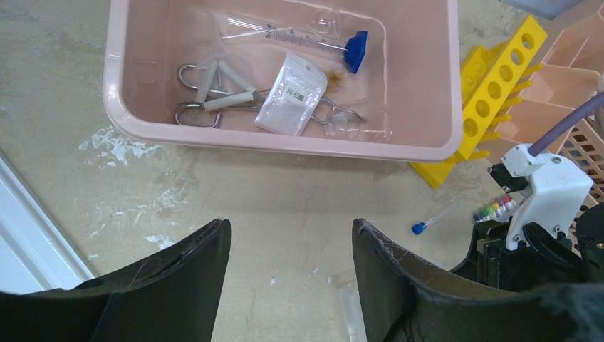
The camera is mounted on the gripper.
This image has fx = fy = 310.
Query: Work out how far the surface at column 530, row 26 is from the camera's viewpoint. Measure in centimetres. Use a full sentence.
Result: The scene depth at the surface at column 530, row 26 is 40 centimeters.
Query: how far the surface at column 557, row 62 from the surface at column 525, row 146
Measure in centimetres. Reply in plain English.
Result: Straight-line distance, the surface at column 557, row 62 to the surface at column 525, row 146: 39 centimeters.
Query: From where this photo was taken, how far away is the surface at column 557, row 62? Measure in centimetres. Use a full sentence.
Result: Judging by eye, the surface at column 557, row 62 is 49 centimeters from the camera.
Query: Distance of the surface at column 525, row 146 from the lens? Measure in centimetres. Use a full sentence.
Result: The surface at column 525, row 146 has a depth from the camera of 23 centimeters.
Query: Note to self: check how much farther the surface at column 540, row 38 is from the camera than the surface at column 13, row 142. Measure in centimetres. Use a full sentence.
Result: The extra depth of the surface at column 540, row 38 over the surface at column 13, row 142 is 10 centimeters.
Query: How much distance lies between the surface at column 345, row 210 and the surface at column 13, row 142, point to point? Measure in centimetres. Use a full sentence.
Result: The estimated distance from the surface at column 13, row 142 to the surface at column 345, row 210 is 36 centimeters.
